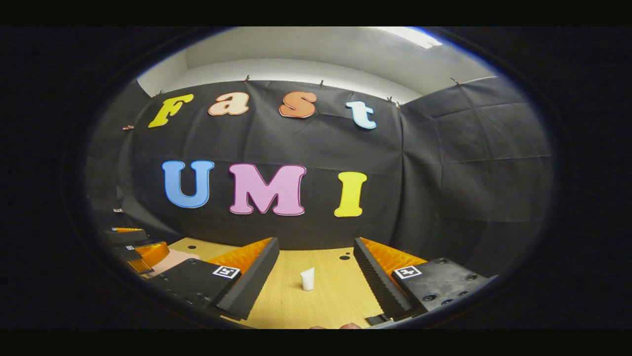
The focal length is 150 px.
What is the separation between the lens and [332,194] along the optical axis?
2.522ft

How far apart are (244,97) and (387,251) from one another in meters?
0.928

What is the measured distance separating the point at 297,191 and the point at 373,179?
0.435 meters

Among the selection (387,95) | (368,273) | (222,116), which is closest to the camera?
(368,273)

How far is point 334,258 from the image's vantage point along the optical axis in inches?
29.49

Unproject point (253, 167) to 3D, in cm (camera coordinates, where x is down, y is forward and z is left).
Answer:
(-12.1, 65.8, 29.8)

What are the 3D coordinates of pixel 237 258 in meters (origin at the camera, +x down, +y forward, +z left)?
(0.061, 0.091, 0.061)

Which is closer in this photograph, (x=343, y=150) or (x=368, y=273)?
(x=368, y=273)

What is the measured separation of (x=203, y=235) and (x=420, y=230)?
129.0 cm

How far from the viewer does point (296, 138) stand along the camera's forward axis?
2.278 feet

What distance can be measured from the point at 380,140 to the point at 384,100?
42.3 centimetres

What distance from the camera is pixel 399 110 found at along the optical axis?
2.725 ft

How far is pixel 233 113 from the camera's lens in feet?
1.929

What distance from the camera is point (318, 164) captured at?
734 millimetres

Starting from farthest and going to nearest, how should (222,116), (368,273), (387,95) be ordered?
(387,95), (222,116), (368,273)

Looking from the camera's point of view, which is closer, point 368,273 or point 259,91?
point 368,273

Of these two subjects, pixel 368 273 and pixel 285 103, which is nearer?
pixel 368 273

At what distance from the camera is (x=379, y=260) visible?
3.66 inches

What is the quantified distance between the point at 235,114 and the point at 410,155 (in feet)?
3.486

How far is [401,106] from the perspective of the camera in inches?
31.72

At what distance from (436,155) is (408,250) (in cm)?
68.5

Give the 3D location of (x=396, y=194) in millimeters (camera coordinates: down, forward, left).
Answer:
(34, 861, -513)

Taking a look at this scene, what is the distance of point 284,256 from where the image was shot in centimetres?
74.5
